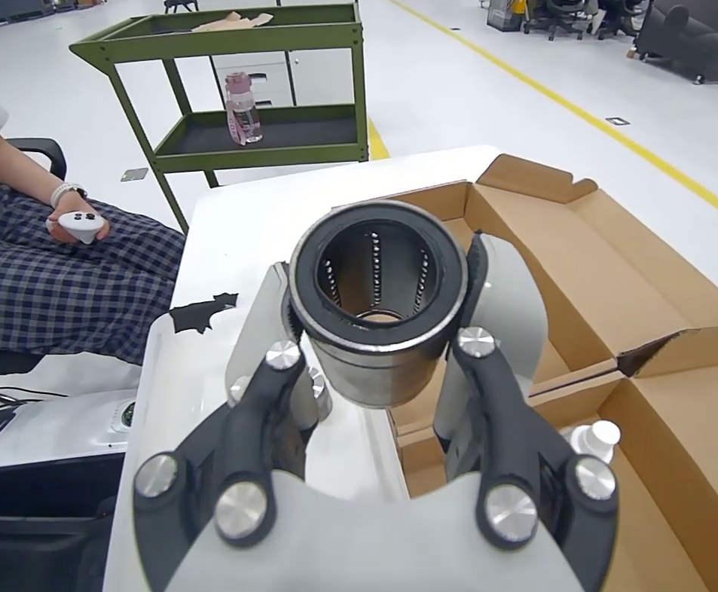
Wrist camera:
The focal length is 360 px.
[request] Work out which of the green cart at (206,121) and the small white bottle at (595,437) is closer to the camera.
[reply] the small white bottle
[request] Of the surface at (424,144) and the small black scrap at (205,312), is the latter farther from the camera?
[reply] no
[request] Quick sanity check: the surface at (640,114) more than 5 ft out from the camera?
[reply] yes
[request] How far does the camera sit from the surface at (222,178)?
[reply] 5.7 ft
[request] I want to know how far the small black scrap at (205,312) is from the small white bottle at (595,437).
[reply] 1.1 ft
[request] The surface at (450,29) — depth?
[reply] 11.4 ft
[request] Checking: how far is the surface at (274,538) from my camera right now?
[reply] 0.2 ft
